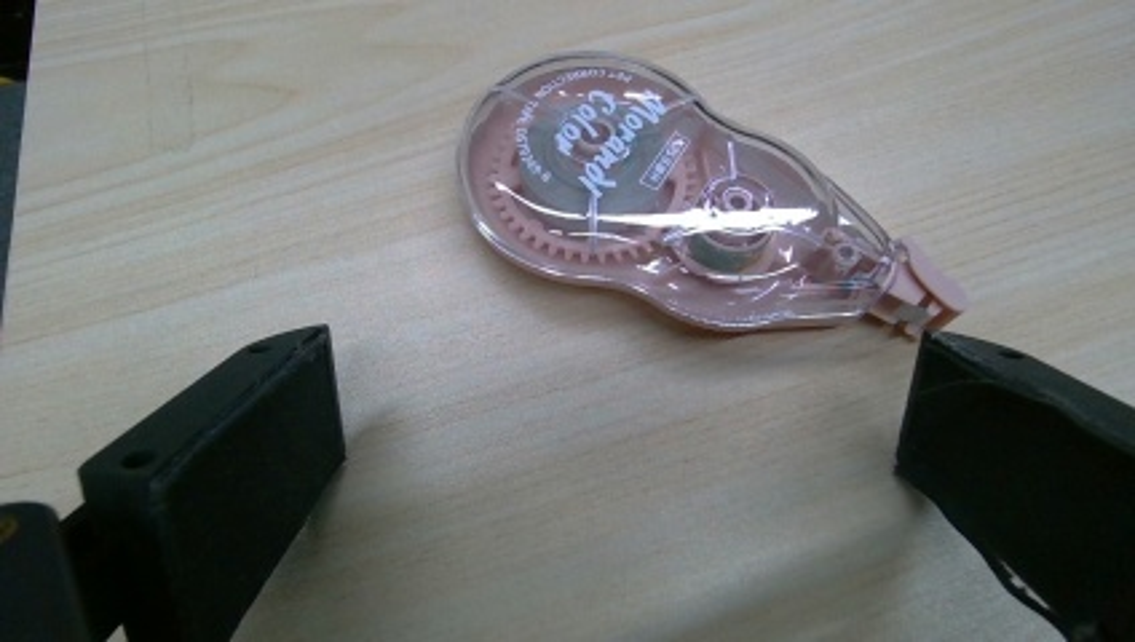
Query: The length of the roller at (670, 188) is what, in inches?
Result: 3.7 inches
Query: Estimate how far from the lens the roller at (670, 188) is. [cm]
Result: 10.5 centimeters
